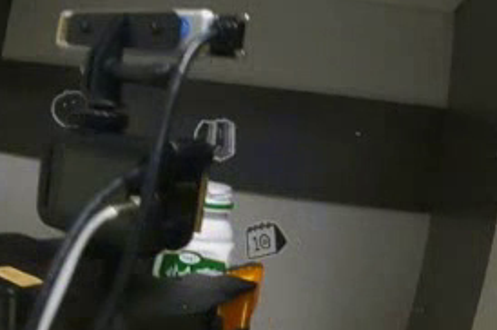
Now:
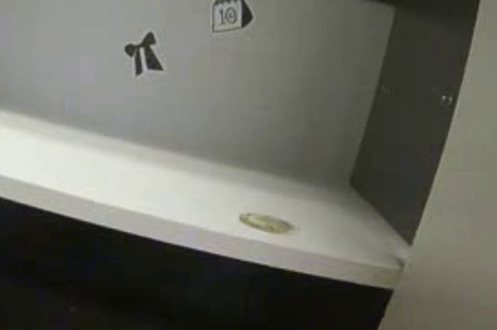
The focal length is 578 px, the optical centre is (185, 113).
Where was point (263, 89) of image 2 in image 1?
[303, 308]
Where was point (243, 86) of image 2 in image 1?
[276, 319]
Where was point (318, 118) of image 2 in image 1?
out of view
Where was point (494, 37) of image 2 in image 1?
out of view
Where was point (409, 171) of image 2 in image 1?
out of view
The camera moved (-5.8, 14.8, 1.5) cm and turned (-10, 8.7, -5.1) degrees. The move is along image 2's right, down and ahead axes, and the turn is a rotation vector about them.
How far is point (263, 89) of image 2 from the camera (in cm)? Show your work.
In image 1: (303, 308)
Lens distortion: too large to triangulate
Depth ≈ 54.0 cm
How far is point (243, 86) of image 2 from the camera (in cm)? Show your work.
In image 1: (276, 319)
Lens distortion: too large to triangulate
Depth ≈ 54.1 cm
